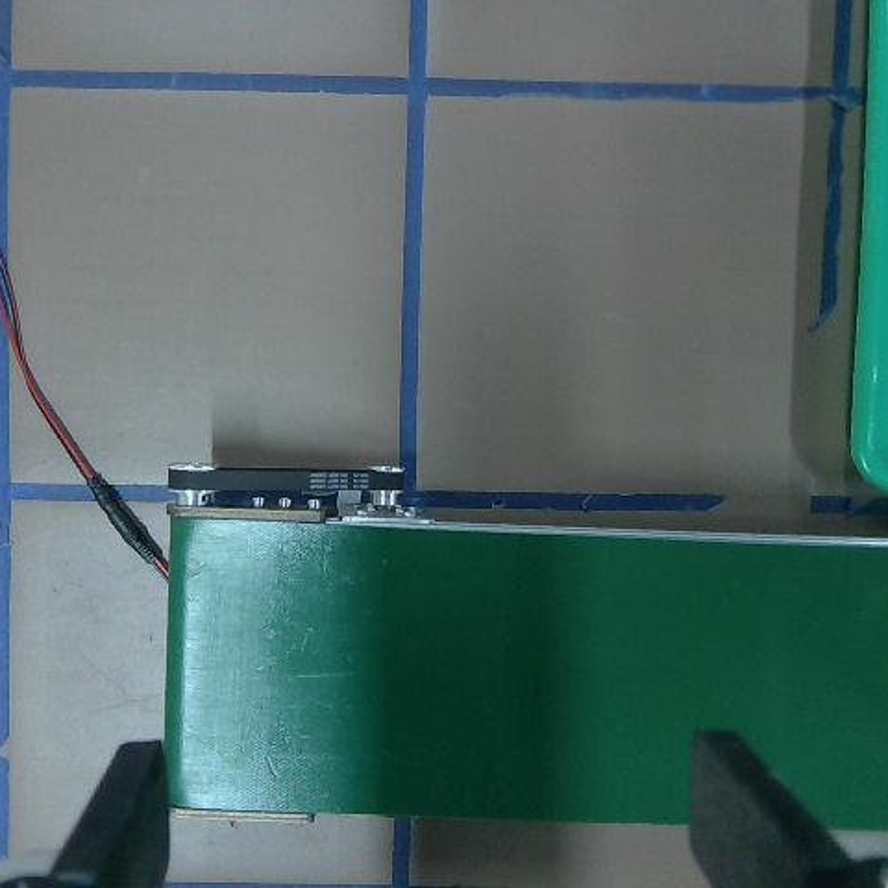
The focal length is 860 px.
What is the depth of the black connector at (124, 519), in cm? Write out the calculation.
Physical size ≈ 6.5 cm
Edge pixels: (93, 478), (160, 566)
Apparent size = sqrt((160 - 93)^2 + (566 - 478)^2) = 111 px
Depth = focal length * physical size / apparent size = 860 * 6.5 / 111 = 50.4 cm
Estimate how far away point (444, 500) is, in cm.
50.5
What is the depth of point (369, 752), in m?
0.44
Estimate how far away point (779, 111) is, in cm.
49.6
